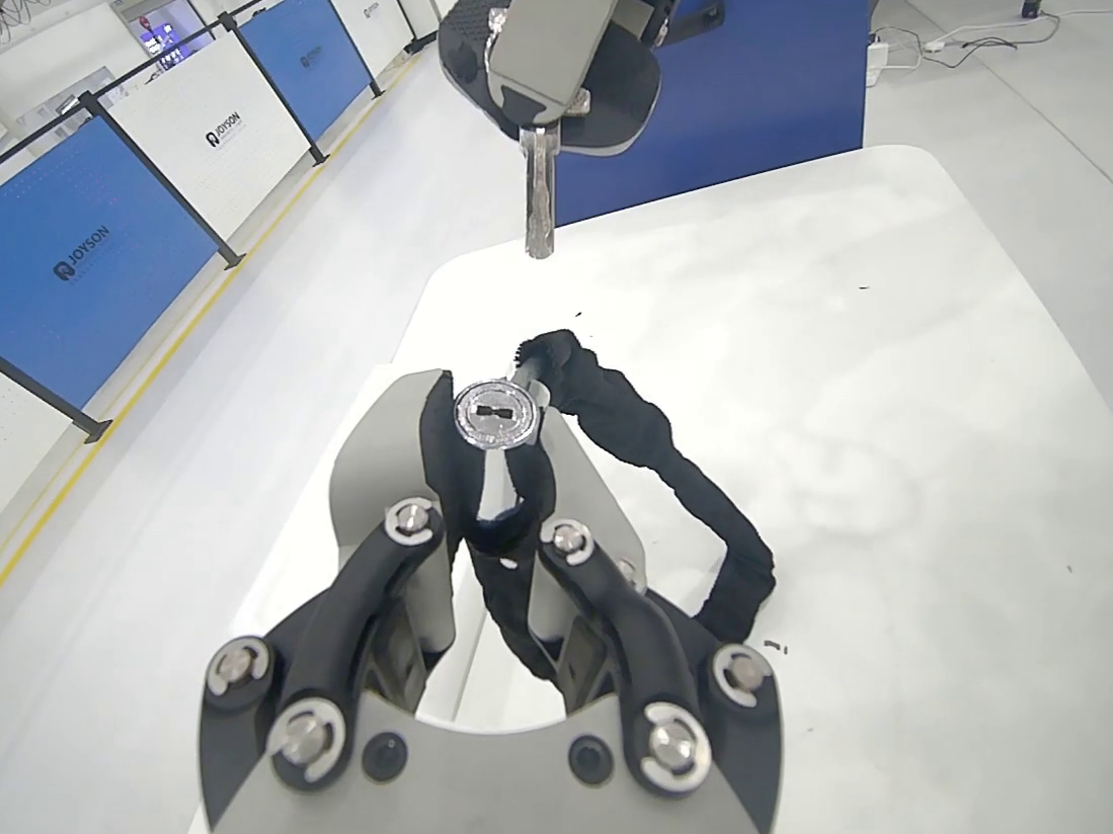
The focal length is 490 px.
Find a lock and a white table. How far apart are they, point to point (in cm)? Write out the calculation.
Lock: at (494, 412), depth ≈ 10.6 cm
White table: at (883, 361), depth ≈ 34.5 cm
Difference across the image ≈ 29.2 cm
Depth difference = 34.5 − 10.6 = 23.9 cm
Distance = √(difference across the image² + depth difference²) = √(29.2² + 23.9²) = 37.7 cm
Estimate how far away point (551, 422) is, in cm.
11.1
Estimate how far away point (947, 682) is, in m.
0.223
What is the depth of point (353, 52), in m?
4.462
